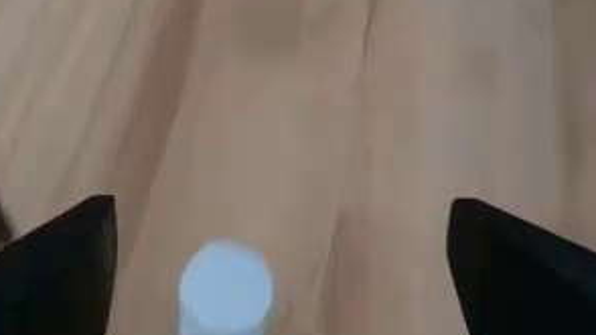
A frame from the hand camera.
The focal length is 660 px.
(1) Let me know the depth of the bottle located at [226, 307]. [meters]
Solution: about 0.276 m
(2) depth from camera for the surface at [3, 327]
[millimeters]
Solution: about 63 mm
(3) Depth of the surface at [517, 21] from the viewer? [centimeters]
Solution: about 49.3 cm
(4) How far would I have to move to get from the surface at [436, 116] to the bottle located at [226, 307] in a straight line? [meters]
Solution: about 0.224 m
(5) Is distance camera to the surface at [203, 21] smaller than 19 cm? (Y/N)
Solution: N
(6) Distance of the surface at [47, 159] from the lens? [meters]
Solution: about 0.388 m
